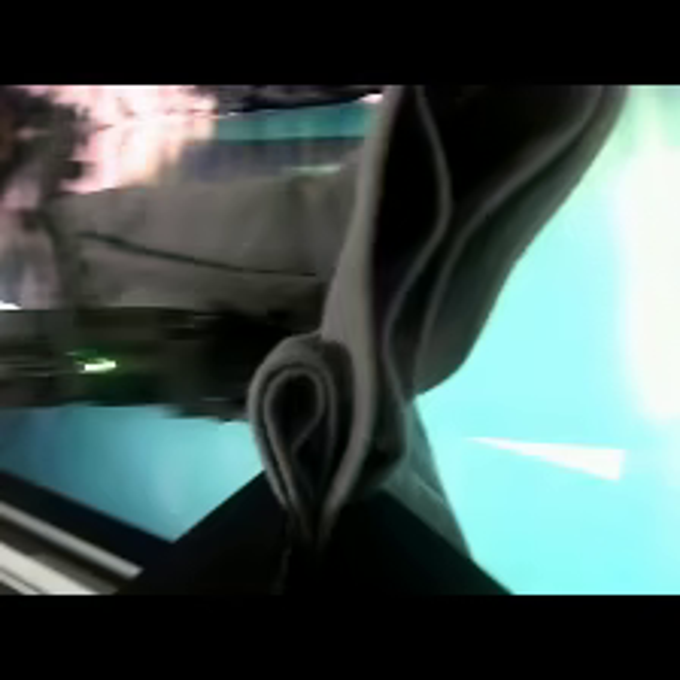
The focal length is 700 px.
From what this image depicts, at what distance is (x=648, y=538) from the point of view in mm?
376

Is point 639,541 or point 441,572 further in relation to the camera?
point 639,541

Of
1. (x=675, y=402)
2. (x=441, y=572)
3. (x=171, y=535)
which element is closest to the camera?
(x=441, y=572)

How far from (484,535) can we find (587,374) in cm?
11.6

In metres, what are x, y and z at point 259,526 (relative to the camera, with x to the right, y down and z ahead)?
(-0.007, 0.030, 0.143)

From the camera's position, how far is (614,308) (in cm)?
37.6

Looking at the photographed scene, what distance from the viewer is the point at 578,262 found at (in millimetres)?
385

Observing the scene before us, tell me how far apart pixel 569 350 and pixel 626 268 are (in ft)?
0.172

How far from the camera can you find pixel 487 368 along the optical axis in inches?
16.48

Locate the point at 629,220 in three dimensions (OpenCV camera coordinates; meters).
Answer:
(0.177, -0.084, 0.369)

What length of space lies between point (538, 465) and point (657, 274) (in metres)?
0.122

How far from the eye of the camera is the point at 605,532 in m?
0.388

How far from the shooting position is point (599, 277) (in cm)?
37.9

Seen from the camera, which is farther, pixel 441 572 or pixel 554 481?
pixel 554 481

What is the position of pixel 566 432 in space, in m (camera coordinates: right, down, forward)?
(0.154, 0.031, 0.395)

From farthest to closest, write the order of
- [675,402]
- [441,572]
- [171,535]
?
[171,535] → [675,402] → [441,572]

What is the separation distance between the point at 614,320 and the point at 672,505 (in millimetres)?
102

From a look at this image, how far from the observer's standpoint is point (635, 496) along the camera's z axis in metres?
0.377

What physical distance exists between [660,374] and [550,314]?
65mm

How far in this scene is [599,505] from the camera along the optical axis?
0.388 metres

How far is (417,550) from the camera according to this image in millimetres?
134

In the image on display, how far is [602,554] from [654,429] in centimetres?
7.6

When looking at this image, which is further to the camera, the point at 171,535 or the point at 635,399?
the point at 171,535
